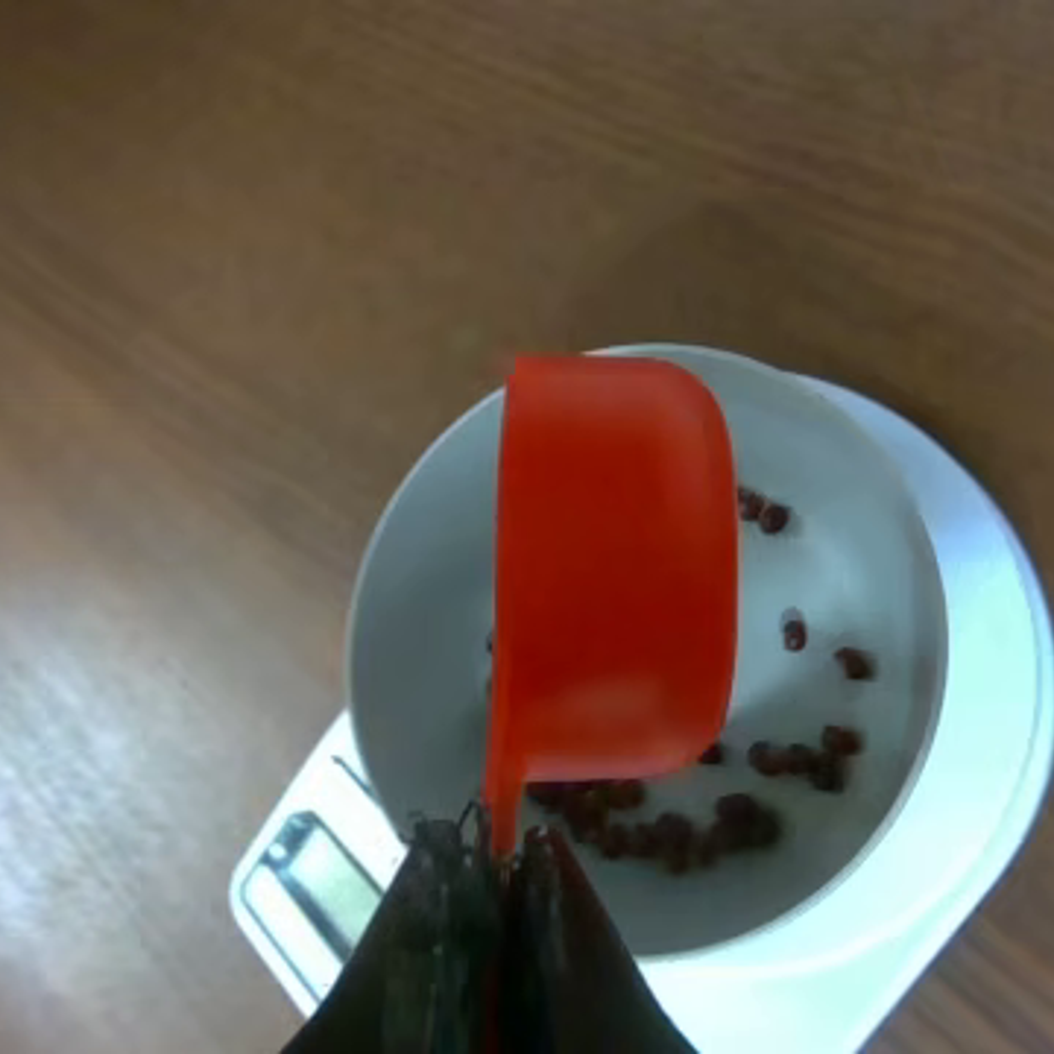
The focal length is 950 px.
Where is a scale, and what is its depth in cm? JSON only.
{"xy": [797, 999], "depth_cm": 20.8}
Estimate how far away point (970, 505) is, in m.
0.206
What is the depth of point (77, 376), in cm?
40.6
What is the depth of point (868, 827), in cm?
16.3
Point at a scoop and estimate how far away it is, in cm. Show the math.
Pixel: (616, 481)
Edges: (608, 778), (624, 360)
Size in the image = sqrt((624 - 608)**2 + (778 - 360)**2) = 418 px
Real size ~ 4.8 cm
Distance from the camera = focal length * real size / size in the image = 950 * 4.8 / 418 = 10.9 cm
